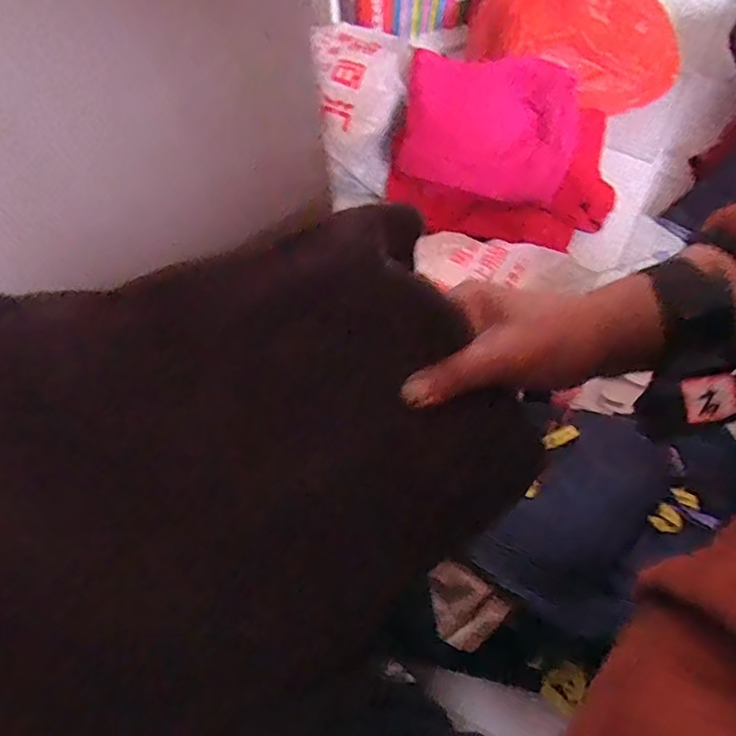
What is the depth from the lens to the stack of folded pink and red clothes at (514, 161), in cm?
79.6
